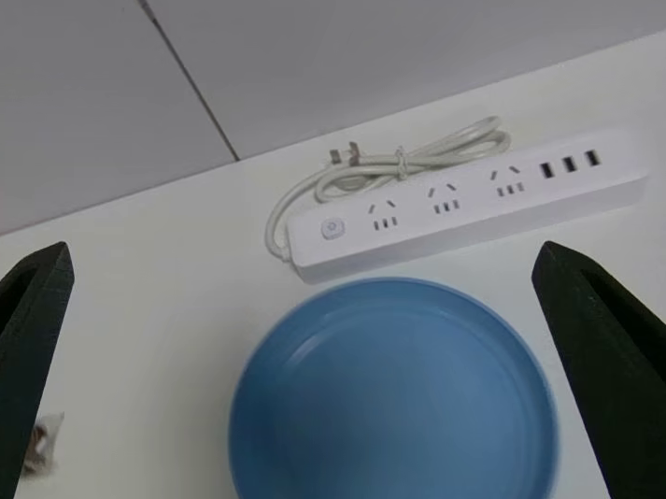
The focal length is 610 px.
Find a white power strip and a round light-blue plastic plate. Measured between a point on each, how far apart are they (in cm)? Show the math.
White power strip: pixel (536, 187), depth ≈ 40.2 cm
Round light-blue plastic plate: pixel (390, 436), depth ≈ 38.8 cm
Offset across the image ≈ 19.1 cm
Depth offset = 40.2 - 38.8 = 1.4 cm
Straight-line distance = √(offset across the image² + depth offset²) = √(19.1² + 1.4²) = 19.2 cm
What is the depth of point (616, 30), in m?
0.45
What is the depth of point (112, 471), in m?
0.45
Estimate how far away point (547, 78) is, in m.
0.48
